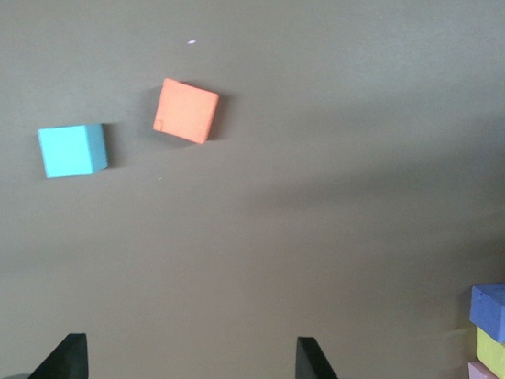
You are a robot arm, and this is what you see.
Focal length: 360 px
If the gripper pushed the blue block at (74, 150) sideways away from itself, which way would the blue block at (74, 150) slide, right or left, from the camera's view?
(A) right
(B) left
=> (B)
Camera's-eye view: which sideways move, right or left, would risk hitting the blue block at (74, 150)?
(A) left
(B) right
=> (A)
